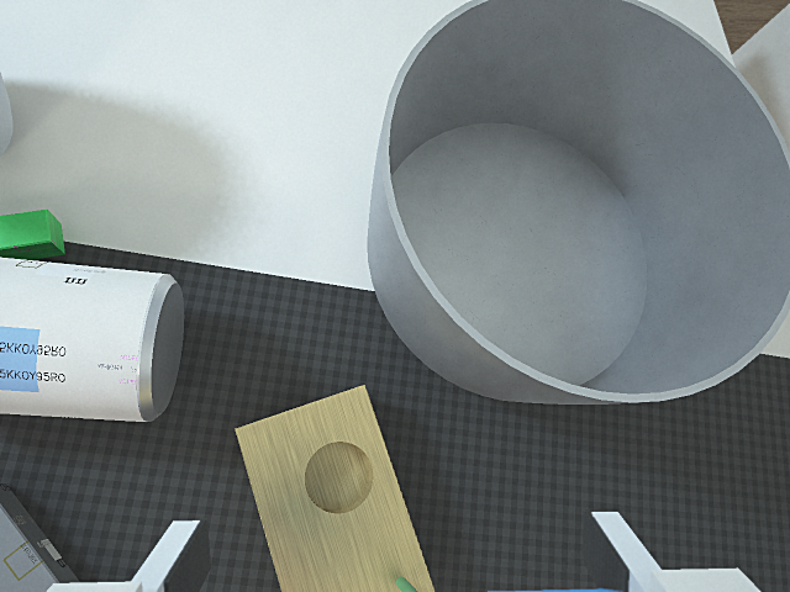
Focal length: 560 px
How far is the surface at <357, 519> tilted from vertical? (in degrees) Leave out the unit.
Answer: 90
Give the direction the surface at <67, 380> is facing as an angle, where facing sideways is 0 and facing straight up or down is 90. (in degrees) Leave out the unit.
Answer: 52
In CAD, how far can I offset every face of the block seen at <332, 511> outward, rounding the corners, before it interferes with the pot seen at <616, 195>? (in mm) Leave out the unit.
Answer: 37
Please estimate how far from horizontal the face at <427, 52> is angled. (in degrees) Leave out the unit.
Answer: 86
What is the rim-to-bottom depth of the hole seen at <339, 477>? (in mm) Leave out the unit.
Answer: 17
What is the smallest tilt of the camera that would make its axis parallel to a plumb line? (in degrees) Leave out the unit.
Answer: 19
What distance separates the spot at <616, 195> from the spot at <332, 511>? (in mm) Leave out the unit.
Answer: 285
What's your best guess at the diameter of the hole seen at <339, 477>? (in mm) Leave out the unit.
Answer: 35
